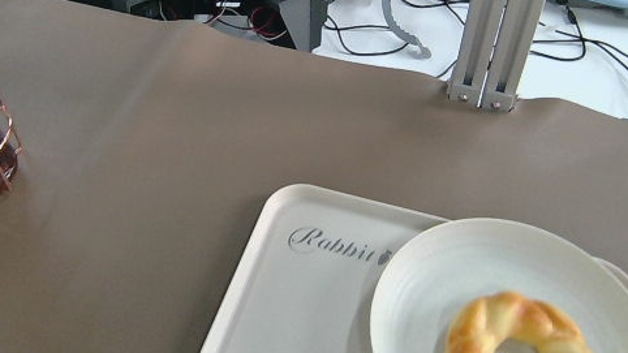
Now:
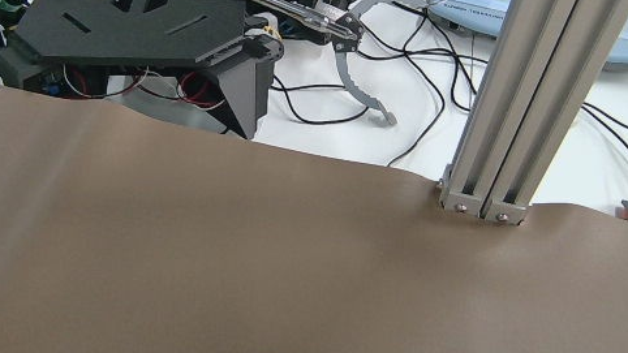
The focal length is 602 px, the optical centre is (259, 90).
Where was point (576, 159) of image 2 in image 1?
[587, 86]
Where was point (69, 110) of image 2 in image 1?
[165, 26]
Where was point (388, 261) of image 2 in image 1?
[400, 132]
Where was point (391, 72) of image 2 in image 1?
[431, 17]
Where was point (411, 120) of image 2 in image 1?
[444, 54]
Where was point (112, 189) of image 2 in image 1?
[195, 80]
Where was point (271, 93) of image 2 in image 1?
[326, 30]
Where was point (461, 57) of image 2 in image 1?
hidden
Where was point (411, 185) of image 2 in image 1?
[425, 83]
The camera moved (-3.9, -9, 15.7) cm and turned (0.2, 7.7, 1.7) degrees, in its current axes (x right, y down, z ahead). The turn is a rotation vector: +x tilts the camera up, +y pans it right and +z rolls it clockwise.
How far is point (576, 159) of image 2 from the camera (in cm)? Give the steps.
In image 1: (587, 86)
Lens distortion: small
Without the rotation = (587, 86) rotated by (-0.2, -7.7, -1.7) degrees = (488, 80)
Disparity in x = 488 − 576 = -88 px
Pixels from centre = 488 − 259 = 229 px
Depth = (focal length × move right − pixels from centre × move ahead) / disparity = (602 × (-3.9) − 229 × 15.7) / (-88) = (-2347.8 − 3595.3) / (-88) = -5943.1 / (-88) = 67.5 cm
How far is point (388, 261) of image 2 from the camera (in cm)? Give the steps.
In image 1: (400, 132)
Lens distortion: small
Without the rotation = (400, 132) rotated by (-0.2, -7.7, -1.7) degrees = (318, 130)
Disparity in y = 130 − 261 = -131 px
Pixels from centre = 130 − 90 = 40 px
Depth = (focal length × move down − pixels from centre × move ahead) / disparity = (602 × (-9) − 40 × 15.7) / (-131) = (-5418 − 628) / (-131) = -6046 / (-131) = 46.2 cm
